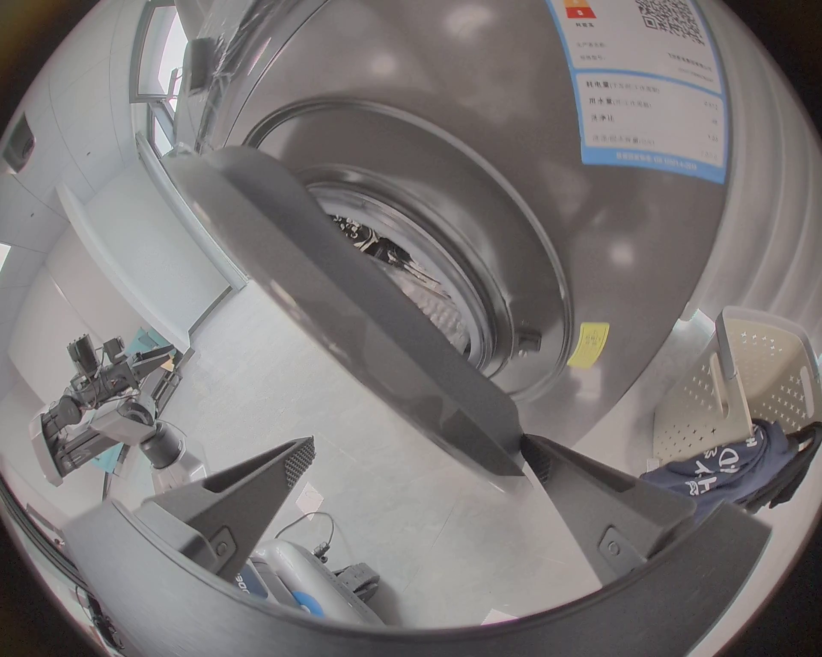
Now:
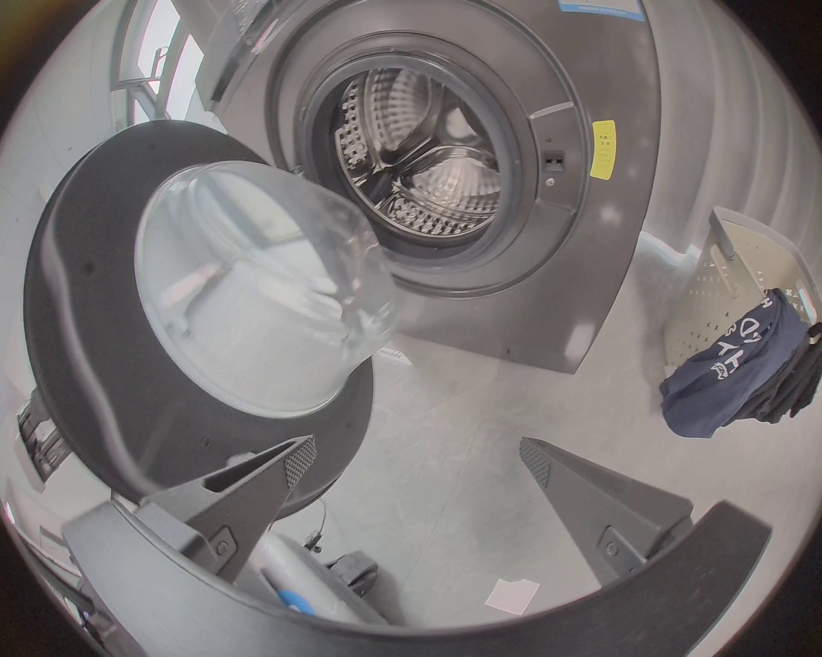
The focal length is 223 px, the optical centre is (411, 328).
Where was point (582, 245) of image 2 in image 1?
[553, 401]
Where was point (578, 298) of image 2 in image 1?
[550, 427]
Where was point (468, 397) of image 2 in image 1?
[449, 472]
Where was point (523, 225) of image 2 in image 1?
[495, 374]
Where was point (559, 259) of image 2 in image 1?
[530, 404]
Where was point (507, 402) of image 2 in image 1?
[486, 482]
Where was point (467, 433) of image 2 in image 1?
[445, 507]
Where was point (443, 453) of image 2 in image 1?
[421, 522]
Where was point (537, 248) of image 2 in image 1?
[509, 391]
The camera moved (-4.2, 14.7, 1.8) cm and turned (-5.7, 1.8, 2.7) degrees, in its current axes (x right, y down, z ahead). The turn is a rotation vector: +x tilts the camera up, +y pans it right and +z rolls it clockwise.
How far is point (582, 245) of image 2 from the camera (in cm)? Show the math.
In image 1: (553, 401)
Lens distortion: too large to triangulate
Depth by eye: about 20.7 cm
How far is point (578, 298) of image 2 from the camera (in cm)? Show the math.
In image 1: (550, 427)
Lens distortion: too large to triangulate
Depth by eye: about 27.0 cm
